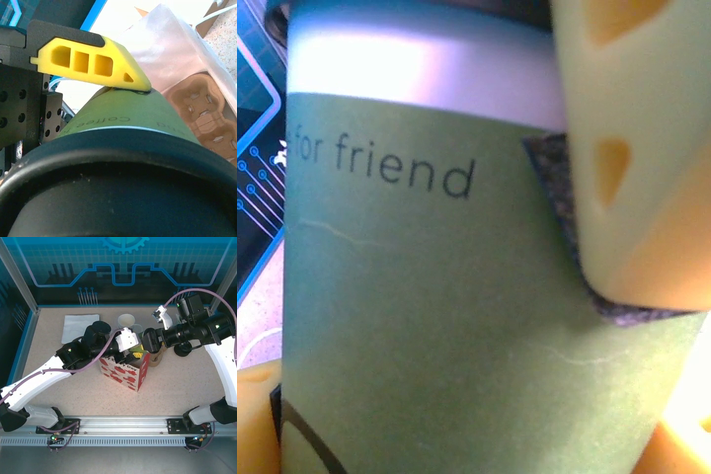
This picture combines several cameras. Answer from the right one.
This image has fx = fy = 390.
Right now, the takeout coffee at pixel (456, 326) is 52 mm from the gripper tips.
